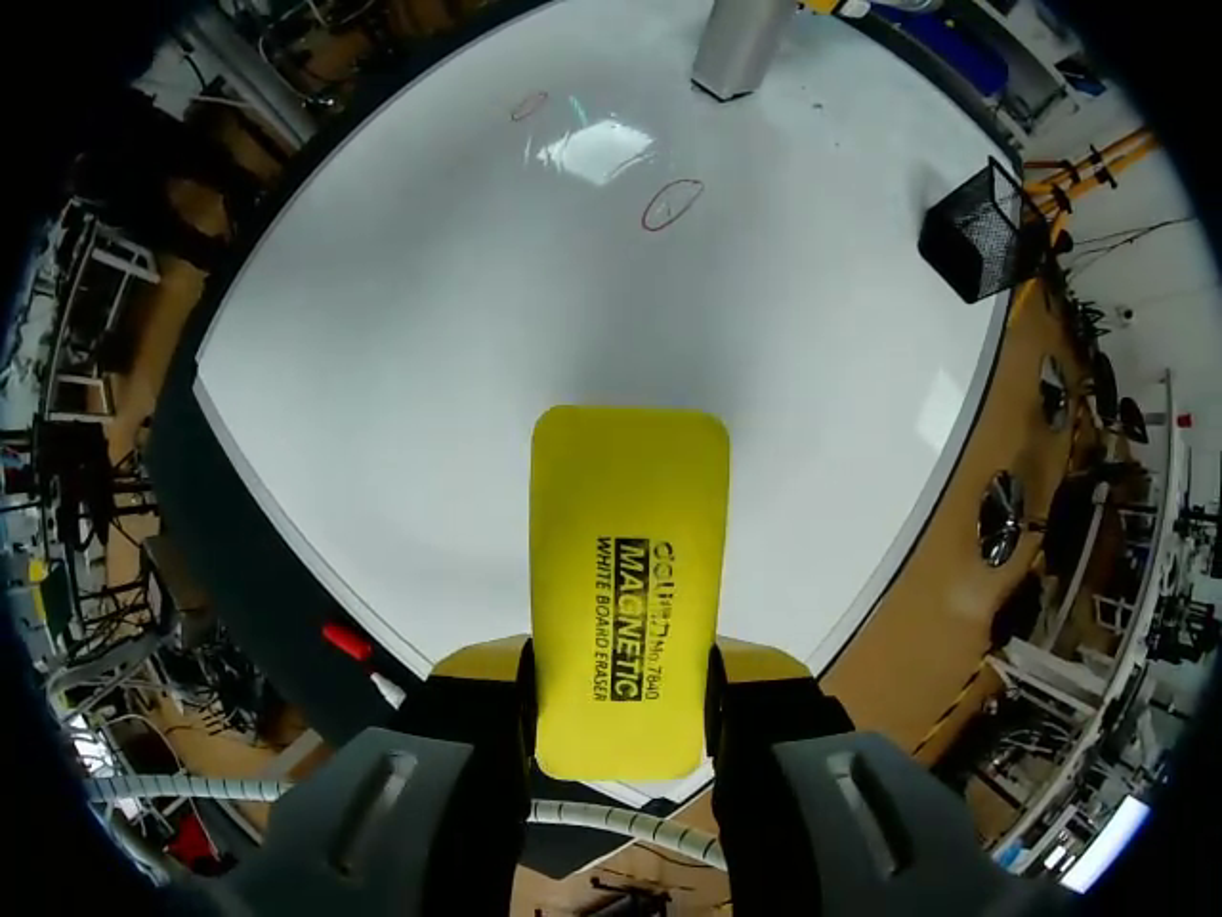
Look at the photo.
What does the yellow eraser @ (631, 482) measure across?
It measures about 44 mm.
how far away is the yellow eraser @ (631, 482) from the camera in this shot
About 92 mm from the camera.
